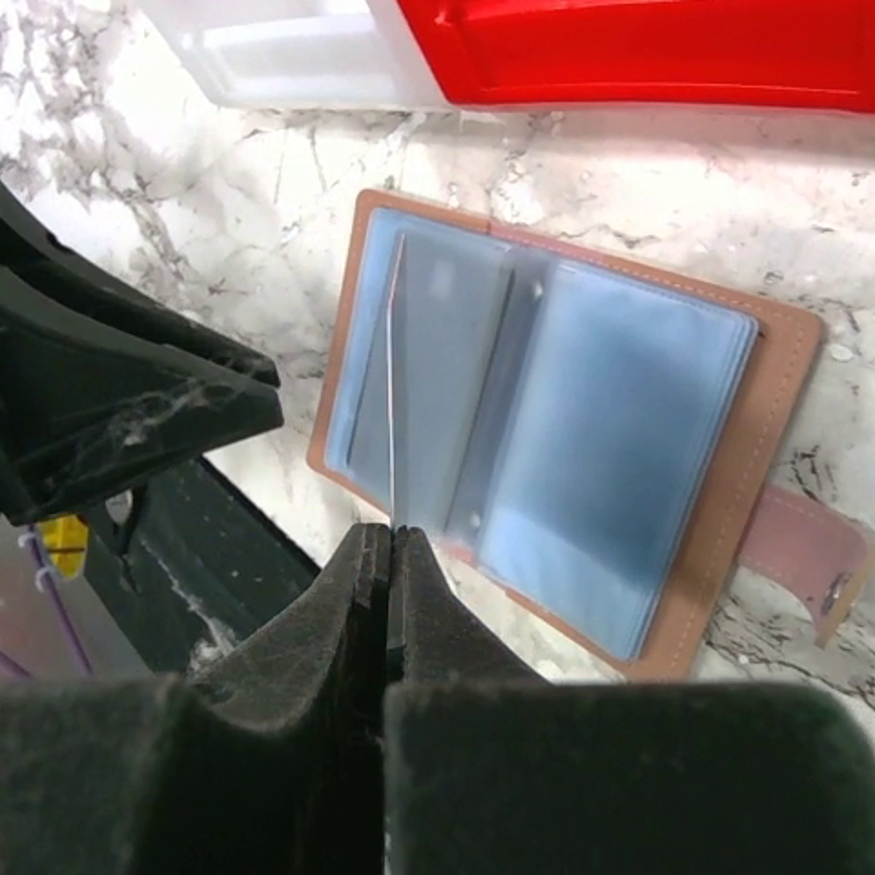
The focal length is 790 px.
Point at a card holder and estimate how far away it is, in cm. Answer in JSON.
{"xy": [538, 387], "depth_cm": 22.3}
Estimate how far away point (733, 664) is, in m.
0.198
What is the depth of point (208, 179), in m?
0.350
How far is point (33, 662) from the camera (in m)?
0.542
